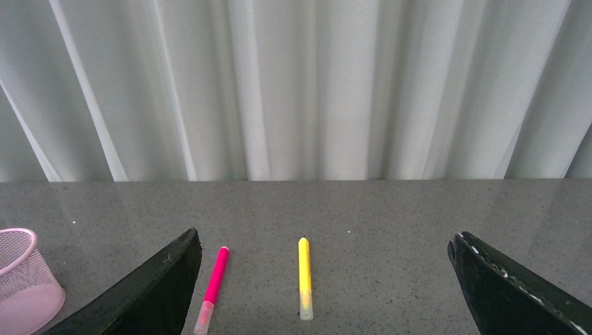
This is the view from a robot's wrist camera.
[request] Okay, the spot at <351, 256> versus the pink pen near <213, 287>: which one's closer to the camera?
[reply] the pink pen near <213, 287>
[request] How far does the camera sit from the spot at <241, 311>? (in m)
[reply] 0.360 metres
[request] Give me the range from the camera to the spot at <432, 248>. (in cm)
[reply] 45.5 centimetres
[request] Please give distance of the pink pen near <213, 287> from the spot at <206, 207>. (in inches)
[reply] 8.1 inches
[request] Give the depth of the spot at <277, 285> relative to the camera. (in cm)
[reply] 39.4 centimetres
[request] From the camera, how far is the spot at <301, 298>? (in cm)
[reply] 37.0 centimetres
